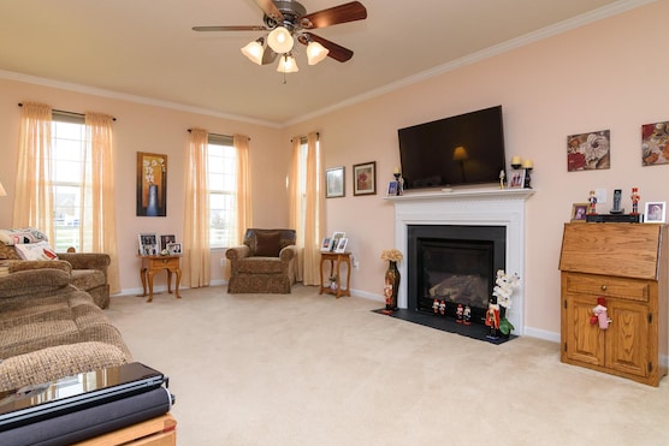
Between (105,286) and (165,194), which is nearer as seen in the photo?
(105,286)

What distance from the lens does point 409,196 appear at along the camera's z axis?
173 inches

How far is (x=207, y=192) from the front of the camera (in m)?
5.86

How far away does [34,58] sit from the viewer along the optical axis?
408cm

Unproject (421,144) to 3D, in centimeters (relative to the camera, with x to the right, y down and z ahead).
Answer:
(96, -86, 429)

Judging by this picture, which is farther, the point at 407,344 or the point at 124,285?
the point at 124,285

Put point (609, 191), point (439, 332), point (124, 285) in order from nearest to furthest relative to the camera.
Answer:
point (609, 191) < point (439, 332) < point (124, 285)

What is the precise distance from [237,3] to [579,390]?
362cm

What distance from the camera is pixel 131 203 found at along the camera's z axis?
17.4 ft

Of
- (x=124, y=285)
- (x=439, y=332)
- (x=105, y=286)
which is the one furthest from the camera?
(x=124, y=285)

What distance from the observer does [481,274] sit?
12.7 feet

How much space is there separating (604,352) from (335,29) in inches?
129

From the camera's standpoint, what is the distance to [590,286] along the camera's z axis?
2.69 meters

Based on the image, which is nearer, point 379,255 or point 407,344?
point 407,344

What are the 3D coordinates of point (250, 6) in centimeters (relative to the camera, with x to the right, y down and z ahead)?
(-66, -171, 311)

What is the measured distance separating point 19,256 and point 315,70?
3561 millimetres

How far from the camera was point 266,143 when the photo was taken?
6.65m

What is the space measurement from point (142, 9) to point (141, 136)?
102 inches

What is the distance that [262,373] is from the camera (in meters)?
2.60

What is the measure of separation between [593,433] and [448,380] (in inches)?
32.2

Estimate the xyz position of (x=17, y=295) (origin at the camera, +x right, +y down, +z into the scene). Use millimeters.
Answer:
(-2083, 477, 2529)

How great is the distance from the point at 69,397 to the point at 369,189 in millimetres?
4457

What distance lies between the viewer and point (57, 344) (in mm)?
1685
